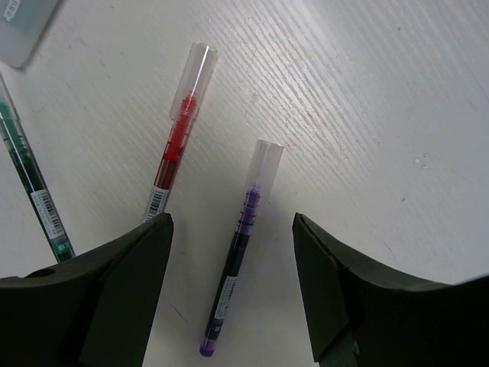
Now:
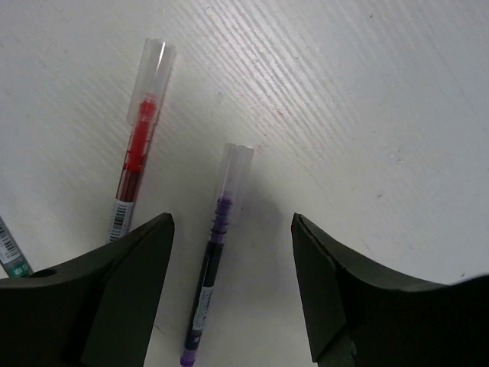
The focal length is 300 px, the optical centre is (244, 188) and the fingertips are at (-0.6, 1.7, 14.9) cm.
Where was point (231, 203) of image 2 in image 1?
[259, 195]
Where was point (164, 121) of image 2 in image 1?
[202, 118]
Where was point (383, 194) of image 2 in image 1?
[407, 198]
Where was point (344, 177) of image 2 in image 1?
[369, 179]
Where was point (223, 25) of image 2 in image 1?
[261, 34]
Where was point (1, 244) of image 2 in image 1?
[49, 220]
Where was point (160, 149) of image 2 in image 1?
[196, 143]
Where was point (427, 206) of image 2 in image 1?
[452, 213]
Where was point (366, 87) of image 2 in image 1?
[392, 94]
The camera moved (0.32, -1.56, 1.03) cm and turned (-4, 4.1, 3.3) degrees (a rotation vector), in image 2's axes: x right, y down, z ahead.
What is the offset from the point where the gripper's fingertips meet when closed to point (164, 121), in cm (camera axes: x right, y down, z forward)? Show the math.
In image 1: (202, 118)
Lens distortion: small
Without the rotation = (202, 118) rotated by (4, -4.1, -3.3) degrees = (174, 98)
Parallax in y = 98 - 121 = -23 px
Pixels from centre = 98 - 188 = -90 px
Depth = (focal length * move down - pixels from centre * move ahead) / parallax = (300 * (-1.56) - (-90) * 1.03) / (-23) = (-468 - (-92.7)) / (-23) = -375.3 / (-23) = 16.3 cm
Right of the camera = (x - centre x) * depth / focal length = (164 - 244) * 16.3 / 300 = -4.3 cm
Down from the camera = (y - centre y) * depth / focal length = (121 - 188) * 16.3 / 300 = -3.6 cm
Offset = (right, down, depth) - fingertips = (-4.3, -3.6, 16.3) - (-0.6, 1.7, 14.9) = (-3.7, -5.3, 1.4) cm
Between the fingers? no
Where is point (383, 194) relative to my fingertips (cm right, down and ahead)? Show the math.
In image 1: (407, 198)
Lens distortion: small
Without the rotation = (407, 198) rotated by (4, -4.1, -3.3) degrees = (380, 169)
Parallax in y = 169 - 194 = -25 px
Pixels from centre = 169 - 188 = -19 px
Depth = (focal length * move down - pixels from centre * move ahead) / parallax = (300 * (-1.56) - (-19) * 1.03) / (-25) = (-468 - (-19.57)) / (-25) = -448.43 / (-25) = 17.9 cm
Right of the camera = (x - centre x) * depth / focal length = (383 - 244) * 17.9 / 300 = 8.3 cm
Down from the camera = (y - centre y) * depth / focal length = (194 - 188) * 17.9 / 300 = 0.4 cm
Offset = (right, down, depth) - fingertips = (8.3, 0.4, 17.9) - (-0.6, 1.7, 14.9) = (8.9, -1.3, 3.0) cm
Between the fingers? no
